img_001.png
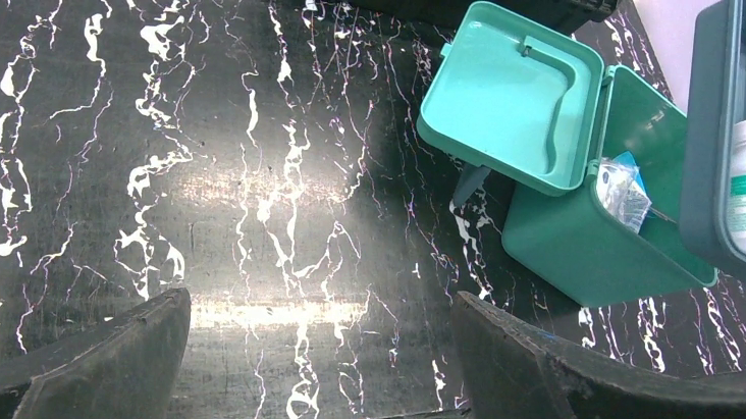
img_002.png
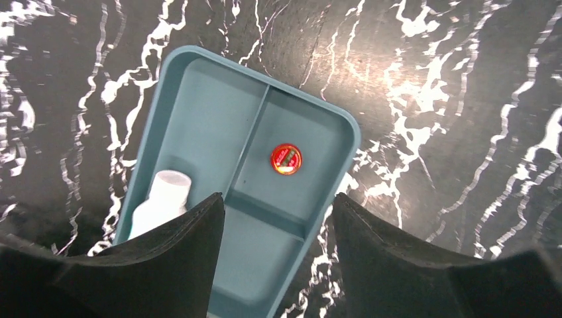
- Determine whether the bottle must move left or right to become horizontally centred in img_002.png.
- right
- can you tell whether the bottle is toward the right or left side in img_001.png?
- right
